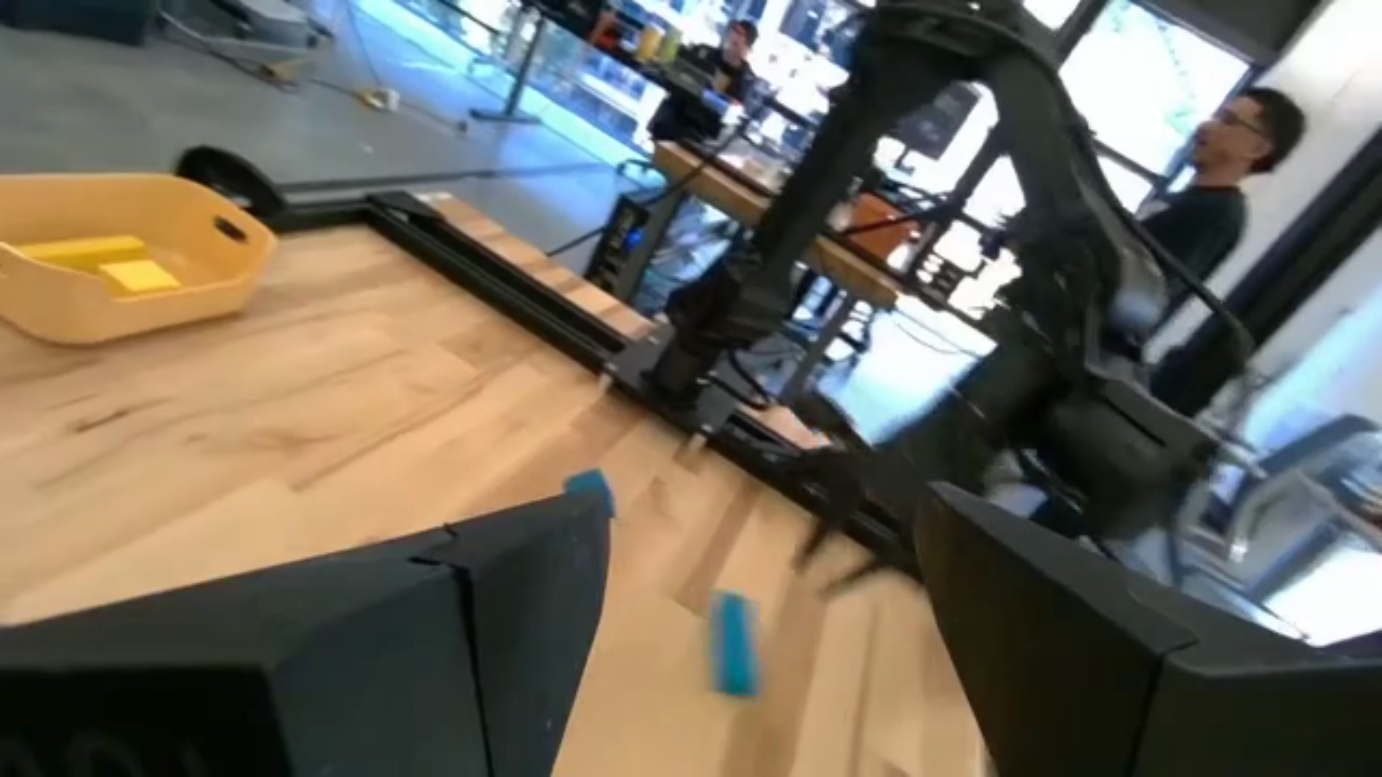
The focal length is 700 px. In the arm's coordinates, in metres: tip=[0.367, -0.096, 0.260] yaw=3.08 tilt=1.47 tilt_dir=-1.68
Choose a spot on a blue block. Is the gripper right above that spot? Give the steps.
Blue block: pixel (730, 607)
Going straight down, the gripper lands: below the picture
Offset right in the picture ≈ 0.158 m
Offset up in the picture ≈ 0.301 m
Picture right, in the arm's axes = (cos(yaw), sin(yaw)) = (cos(3.08), sin(3.08)) = (-0.998, 0.062)
Picture up, in the arm's axes = (-sin(yaw), cos(yaw)) = (-0.062, -0.998)
Move = offset right × picture right + offset up × picture up = 0.158 × (-0.998, 0.062) + 0.301 × (-0.062, -0.998) = (-0.176, -0.291) m
New position = tip + move = (0.367, -0.096) + (-0.176, -0.291) = (0.191, -0.387) m
Length of the move = √((-0.176)² + (-0.291)²) = 0.340 m
Lined up (within 0.02 m)? 0.340 ≥ 0.02, so no
